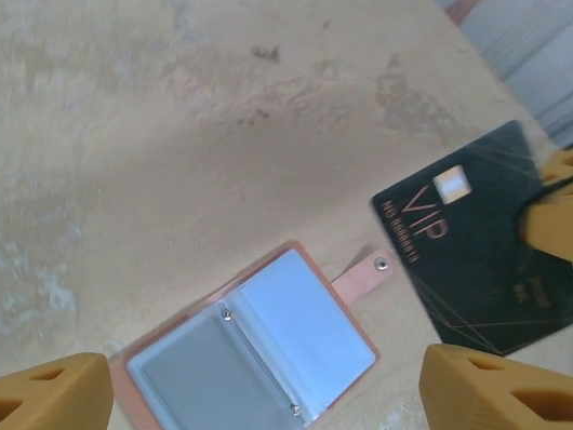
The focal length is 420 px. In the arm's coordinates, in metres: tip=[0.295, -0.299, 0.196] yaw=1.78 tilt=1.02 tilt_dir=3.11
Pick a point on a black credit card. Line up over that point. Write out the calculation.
Black credit card: pixel (479, 246)
Spot straight below the gripper: (148, 417)
Error right in the picture ≈ 0.082 m
Error up in the picture ≈ 0.045 m
Picture right, in the arm's axes = (cos(yaw), sin(yaw)) = (cos(1.78), sin(1.78)) = (-0.208, 0.978)
Picture up, in the arm's axes = (-sin(yaw), cos(yaw)) = (-0.978, -0.208)
Move = error right × picture right + error up × picture up = 0.082 × (-0.208, 0.978) + 0.045 × (-0.978, -0.208) = (-0.061, 0.071) m
Target = tip + move = (0.295, -0.299) + (-0.061, 0.071) = (0.234, -0.228) m
Distance to move = √((-0.061)² + 0.071²) = 0.094 m
Lined up to begin with (within 0.02 m)? 0.094 ≥ 0.02, so no
